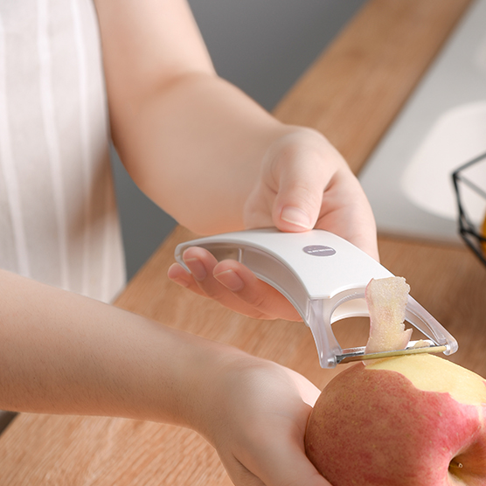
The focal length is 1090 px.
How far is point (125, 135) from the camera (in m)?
0.736
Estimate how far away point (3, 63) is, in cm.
66.6
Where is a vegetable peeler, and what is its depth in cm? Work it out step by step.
Position in the image: (319, 283)
Opposite edges: (196, 239), (453, 351)
Apparent size = sqrt((453 - 196)^2 + (351 - 239)^2) = 280 px
Actual size: about 12.4 cm
Depth = focal length * actual size / apparent size = 1090 * 12.4 / 280 = 48.3 cm
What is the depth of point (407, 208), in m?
0.788
